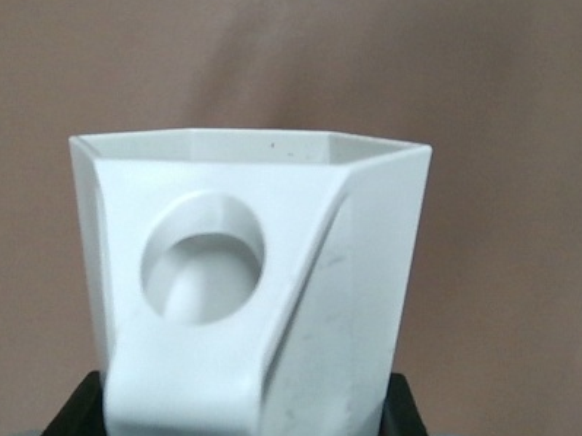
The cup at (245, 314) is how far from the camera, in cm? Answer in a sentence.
The cup at (245, 314) sits 10.3 centimetres from the camera.
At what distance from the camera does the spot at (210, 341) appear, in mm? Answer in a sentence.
From where the picture was taken, the spot at (210, 341) is about 102 millimetres away.
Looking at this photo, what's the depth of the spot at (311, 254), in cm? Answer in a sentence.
From where the picture was taken, the spot at (311, 254) is about 10.7 centimetres away.
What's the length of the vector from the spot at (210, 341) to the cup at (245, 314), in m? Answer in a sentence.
The segment joining the spot at (210, 341) and the cup at (245, 314) has a length of 0.008 metres.
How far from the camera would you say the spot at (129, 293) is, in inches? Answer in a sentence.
In camera coordinates, the spot at (129, 293) has a depth of 4.1 inches.
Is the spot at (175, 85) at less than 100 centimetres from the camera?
yes
